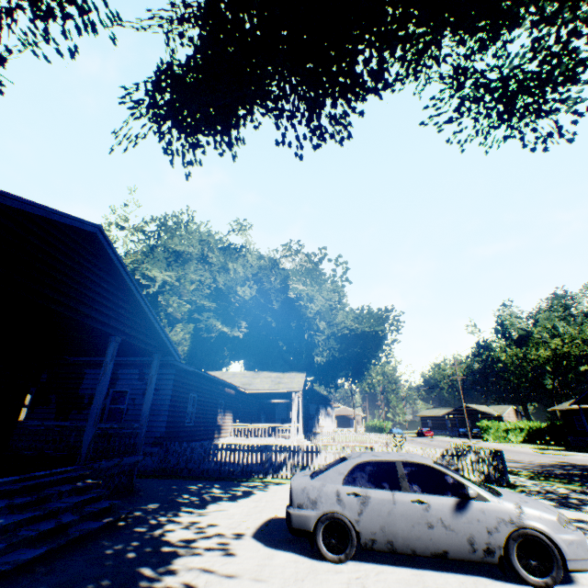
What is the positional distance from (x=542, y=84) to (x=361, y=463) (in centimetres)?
1404

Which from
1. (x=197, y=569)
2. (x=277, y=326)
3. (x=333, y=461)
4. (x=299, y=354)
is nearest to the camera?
(x=197, y=569)

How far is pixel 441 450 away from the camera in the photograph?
40.0 ft

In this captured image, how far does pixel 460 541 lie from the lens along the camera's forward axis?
470cm

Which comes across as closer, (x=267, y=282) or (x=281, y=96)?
(x=281, y=96)

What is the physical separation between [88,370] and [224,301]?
18142mm

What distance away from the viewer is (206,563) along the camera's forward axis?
489 centimetres

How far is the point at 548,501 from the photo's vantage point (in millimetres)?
9438

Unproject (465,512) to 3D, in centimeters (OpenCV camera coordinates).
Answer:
(281, 358, 483)

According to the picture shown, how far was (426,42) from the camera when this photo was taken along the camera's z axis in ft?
43.8

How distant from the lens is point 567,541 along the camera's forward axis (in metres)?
4.45

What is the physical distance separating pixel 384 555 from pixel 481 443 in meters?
43.5

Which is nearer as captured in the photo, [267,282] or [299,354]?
[267,282]

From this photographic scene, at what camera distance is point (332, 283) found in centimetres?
3331

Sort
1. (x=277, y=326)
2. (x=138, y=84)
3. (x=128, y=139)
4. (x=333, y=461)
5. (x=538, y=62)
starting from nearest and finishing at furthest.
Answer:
1. (x=333, y=461)
2. (x=138, y=84)
3. (x=128, y=139)
4. (x=538, y=62)
5. (x=277, y=326)

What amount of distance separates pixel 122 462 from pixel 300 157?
11589 millimetres

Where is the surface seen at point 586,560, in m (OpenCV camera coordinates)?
(4.38, 4.00, 4.40)

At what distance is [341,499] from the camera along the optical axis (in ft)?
17.4

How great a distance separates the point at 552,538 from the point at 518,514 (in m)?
0.46

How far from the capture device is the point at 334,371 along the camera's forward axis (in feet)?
106

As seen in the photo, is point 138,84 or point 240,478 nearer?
point 138,84

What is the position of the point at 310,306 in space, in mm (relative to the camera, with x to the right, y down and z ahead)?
(1656, 1208, 28641)

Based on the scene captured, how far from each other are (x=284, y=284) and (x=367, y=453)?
26.8 m
